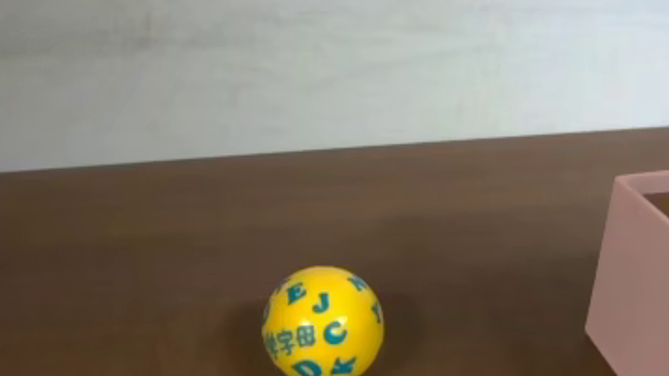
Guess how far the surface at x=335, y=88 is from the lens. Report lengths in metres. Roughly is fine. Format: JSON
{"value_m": 0.60}
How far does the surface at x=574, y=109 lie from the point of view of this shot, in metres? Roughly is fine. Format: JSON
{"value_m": 0.62}
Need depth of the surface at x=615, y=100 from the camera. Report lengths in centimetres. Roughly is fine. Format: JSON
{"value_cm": 62}
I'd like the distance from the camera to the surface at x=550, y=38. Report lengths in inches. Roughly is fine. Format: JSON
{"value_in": 23}
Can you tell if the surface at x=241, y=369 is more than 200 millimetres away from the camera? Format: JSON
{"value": true}
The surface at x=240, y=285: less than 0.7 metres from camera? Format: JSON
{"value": true}
